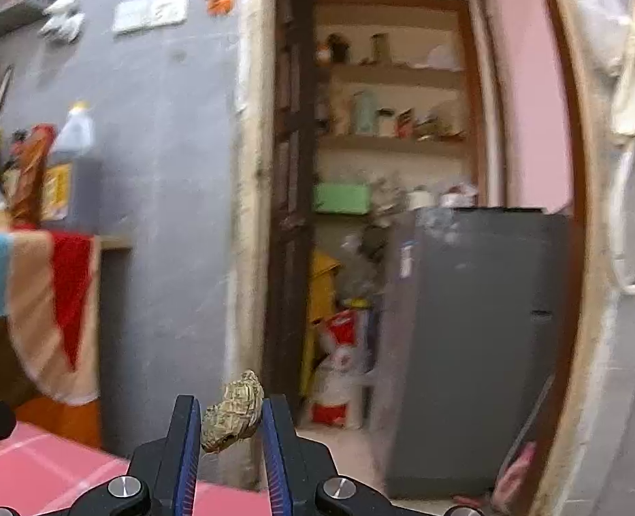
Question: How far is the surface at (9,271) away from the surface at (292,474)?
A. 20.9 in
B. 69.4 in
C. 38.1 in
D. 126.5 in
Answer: A

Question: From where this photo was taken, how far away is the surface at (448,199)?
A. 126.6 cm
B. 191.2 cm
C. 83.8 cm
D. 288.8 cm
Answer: B

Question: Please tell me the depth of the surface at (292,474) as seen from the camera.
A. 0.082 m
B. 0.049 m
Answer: A

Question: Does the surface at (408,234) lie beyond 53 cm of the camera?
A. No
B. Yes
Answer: B

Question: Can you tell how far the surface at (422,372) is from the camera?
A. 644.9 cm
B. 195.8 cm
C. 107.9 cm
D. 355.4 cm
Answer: C

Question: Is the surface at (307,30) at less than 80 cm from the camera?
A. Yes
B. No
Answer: B

